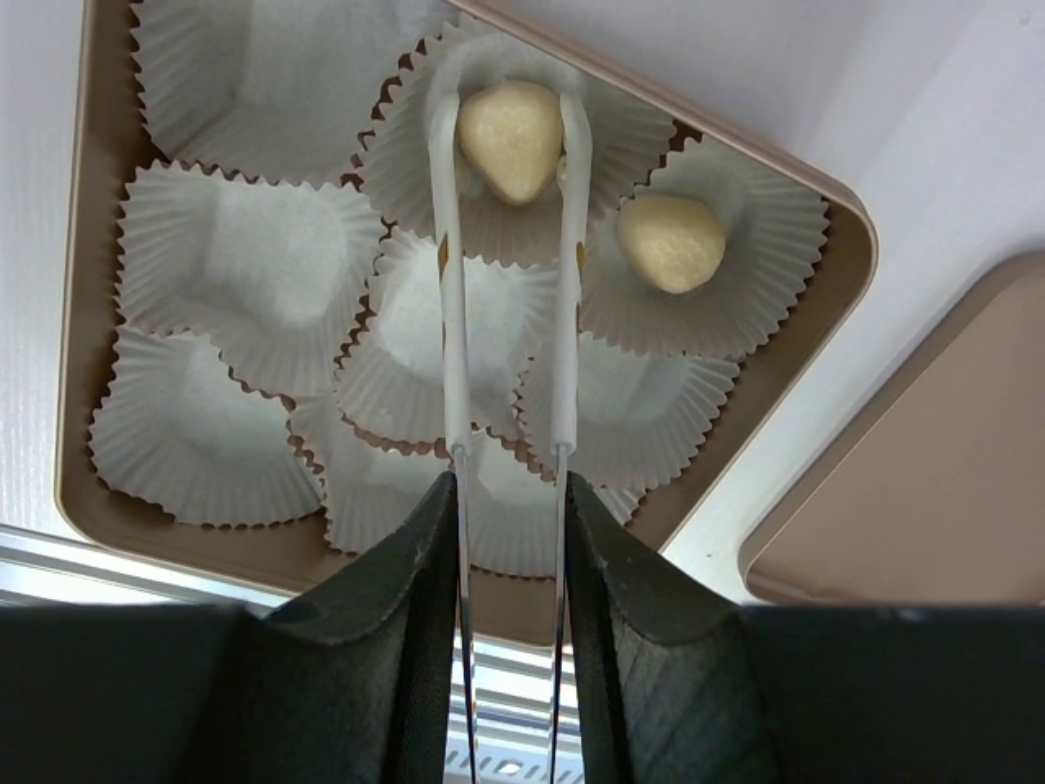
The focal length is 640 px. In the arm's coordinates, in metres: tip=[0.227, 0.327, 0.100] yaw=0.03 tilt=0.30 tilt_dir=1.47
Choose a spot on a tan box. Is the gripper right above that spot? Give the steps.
Tan box: at (74, 327)
Where the gripper would land: (502, 319)
Gap right in the image ≈ -0.110 m
Gap up in the image ≈ 0.025 m
Image right, in the arm's axes = (cos(yaw), sin(yaw)) = (cos(0.03), sin(0.03)) = (1.000, 0.030)
Image up, in the arm's axes = (-sin(yaw), cos(yaw)) = (-0.030, 1.000)
Move = gap right * image right + gap up * image up = -0.110 * (1.000, 0.030) + 0.025 * (-0.030, 1.000) = (-0.111, 0.022) m
Target = tip + move = (0.227, 0.327) + (-0.111, 0.022) = (0.116, 0.349) m
Length of the move = sqrt((-0.111)^2 + 0.022^2) = 0.113 m
Lined up (within 0.02 m)? 0.113 >= 0.02, so no
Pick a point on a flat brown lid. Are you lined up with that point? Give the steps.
Flat brown lid: at (915, 474)
Where the gripper would land: (502, 319)
Gap right in the image ≈ 0.180 m
Gap up in the image ≈ -0.082 m
Image right, in the arm's axes = (cos(yaw), sin(yaw)) = (cos(0.03), sin(0.03)) = (1.000, 0.030)
Image up, in the arm's axes = (-sin(yaw), cos(yaw)) = (-0.030, 1.000)
Move = gap right * image right + gap up * image up = 0.180 * (1.000, 0.030) + (-0.082) * (-0.030, 1.000) = (0.182, -0.077) m
Target = tip + move = (0.227, 0.327) + (0.182, -0.077) = (0.409, 0.250) m
Length of the move = sqrt(0.182^2 + (-0.077)^2) = 0.198 m
Lined up (within 0.02 m)? 0.198 >= 0.02, so no
